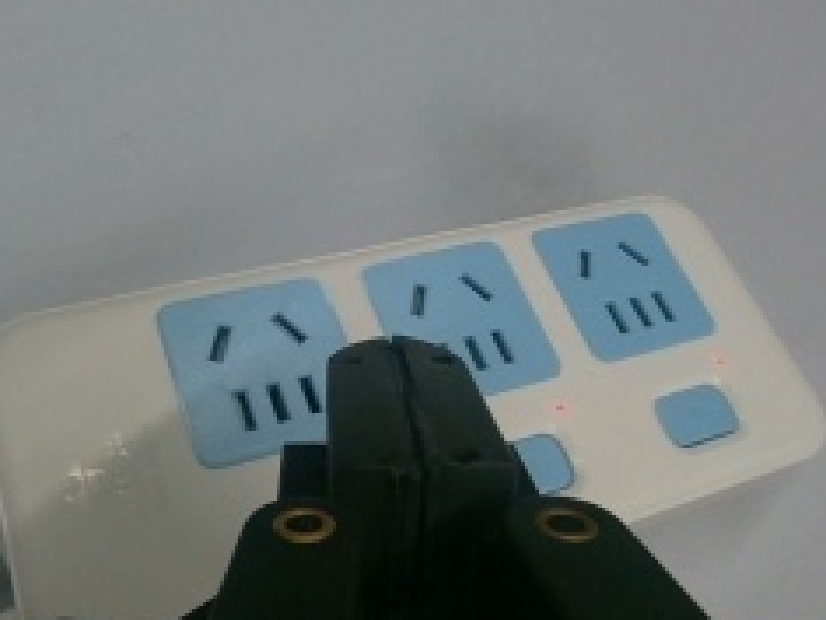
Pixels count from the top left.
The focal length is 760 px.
Query: If you stood in front of the camera facing into its lens, which hand would be on the side of the power strip at <152, 390>: right or left? Return JSON.
Result: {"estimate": "right"}
Query: Is the blue switch button at <698, 418> closest to the left or right edge of the photo? Return JSON.
Result: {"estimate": "right"}
Query: Suppose the blue switch button at <698, 418> moved straight down the image without any sideways drift. Would it end up in the left half of the frame? Return JSON.
Result: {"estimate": "no"}
Query: Would the power strip at <152, 390> be on the left or right hand side of a person facing the camera head-on? Return JSON.
Result: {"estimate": "right"}
